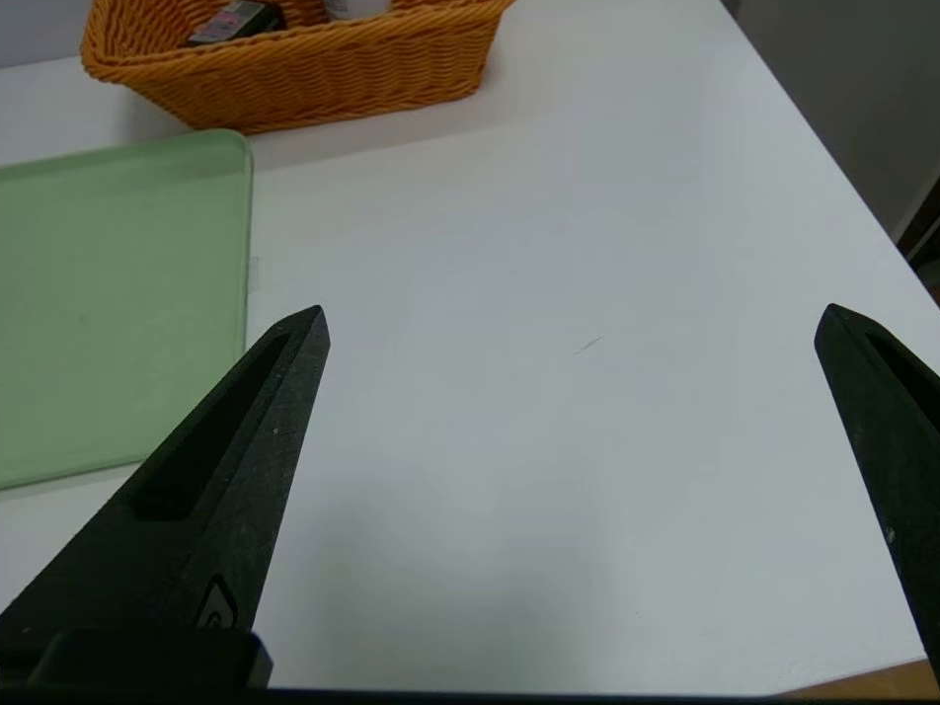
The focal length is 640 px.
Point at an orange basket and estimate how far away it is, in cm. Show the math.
Location: (302, 62)
Endpoints: (83, 64), (486, 64)
Size in pixels = 486 - 83 = 403 px
Actual size ≈ 26.2 cm
Distance from the camera = focal length * actual size / size in pixels = 640 * 26.2 / 403 = 41.6 cm
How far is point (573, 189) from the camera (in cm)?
43.5
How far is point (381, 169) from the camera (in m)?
0.458
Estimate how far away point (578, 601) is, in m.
0.289
